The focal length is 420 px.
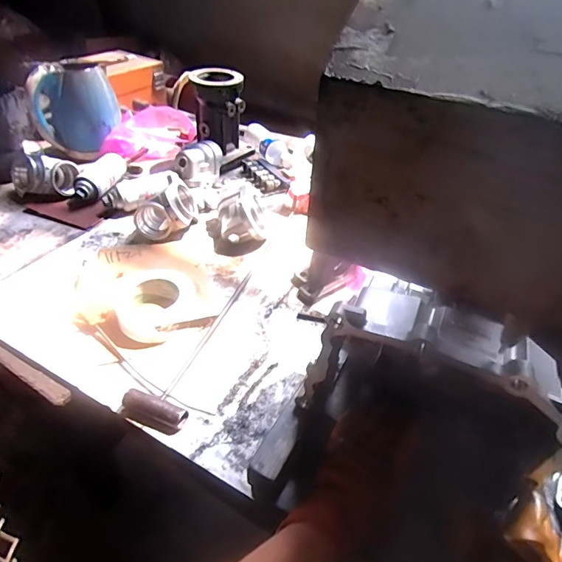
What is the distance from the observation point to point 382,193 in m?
0.228

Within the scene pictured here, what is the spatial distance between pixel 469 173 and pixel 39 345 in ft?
2.422

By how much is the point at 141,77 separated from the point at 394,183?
4.194 ft

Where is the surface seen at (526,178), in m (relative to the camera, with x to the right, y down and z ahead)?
(0.112, -0.046, 0.191)

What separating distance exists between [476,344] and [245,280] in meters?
0.440

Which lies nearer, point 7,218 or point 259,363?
point 259,363

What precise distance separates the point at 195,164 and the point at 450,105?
81.3cm

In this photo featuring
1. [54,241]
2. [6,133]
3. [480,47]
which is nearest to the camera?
[480,47]

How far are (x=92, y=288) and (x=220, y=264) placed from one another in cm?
22.4

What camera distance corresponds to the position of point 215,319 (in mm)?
656

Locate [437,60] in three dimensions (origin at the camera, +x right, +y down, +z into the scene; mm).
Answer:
(71, -100, 192)

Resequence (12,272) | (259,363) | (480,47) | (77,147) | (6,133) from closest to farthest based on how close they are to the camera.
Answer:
(480,47) → (259,363) → (12,272) → (6,133) → (77,147)

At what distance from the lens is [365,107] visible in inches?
7.90

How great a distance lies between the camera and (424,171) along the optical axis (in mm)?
207

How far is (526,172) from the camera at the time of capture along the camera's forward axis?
189 mm

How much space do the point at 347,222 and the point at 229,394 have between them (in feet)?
1.272

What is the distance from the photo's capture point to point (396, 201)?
0.740ft

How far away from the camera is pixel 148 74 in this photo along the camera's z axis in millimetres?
1286

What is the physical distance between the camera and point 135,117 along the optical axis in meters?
1.113

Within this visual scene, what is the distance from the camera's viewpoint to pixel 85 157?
1.055m

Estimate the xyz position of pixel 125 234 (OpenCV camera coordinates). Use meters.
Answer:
(-0.305, -0.091, 0.829)

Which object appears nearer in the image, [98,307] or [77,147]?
[98,307]
